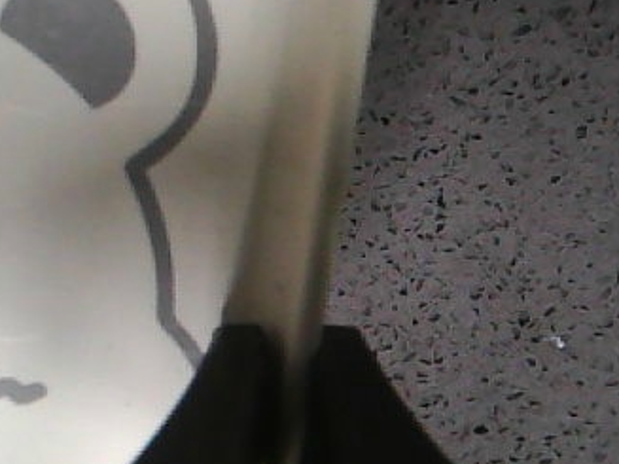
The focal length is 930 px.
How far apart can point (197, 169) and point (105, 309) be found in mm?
24

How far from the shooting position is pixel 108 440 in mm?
139

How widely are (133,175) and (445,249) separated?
112mm

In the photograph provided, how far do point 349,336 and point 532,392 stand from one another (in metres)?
0.125

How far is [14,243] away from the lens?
0.129m

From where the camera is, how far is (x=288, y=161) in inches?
5.00

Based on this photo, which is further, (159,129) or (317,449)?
(159,129)

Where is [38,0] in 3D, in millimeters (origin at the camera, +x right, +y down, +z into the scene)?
(-35, -30, 119)

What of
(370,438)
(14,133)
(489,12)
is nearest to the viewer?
(370,438)

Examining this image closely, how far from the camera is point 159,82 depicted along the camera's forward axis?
12.3 centimetres

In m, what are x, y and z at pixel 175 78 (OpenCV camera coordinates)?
(-0.018, -0.020, 0.123)

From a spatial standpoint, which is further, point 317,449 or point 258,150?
point 258,150

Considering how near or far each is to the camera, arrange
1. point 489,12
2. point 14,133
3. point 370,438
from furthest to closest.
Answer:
point 489,12
point 14,133
point 370,438

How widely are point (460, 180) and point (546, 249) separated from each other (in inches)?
1.01

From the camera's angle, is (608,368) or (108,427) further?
(608,368)

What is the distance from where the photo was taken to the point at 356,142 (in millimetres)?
217

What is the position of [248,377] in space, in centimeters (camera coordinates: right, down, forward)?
(-0.6, 1.5, 10.1)

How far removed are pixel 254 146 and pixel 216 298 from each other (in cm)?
2.2

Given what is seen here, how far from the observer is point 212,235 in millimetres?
130

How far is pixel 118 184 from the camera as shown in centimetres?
12.7

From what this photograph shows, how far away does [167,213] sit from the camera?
128 millimetres

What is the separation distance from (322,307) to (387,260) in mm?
91

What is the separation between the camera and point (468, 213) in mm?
221
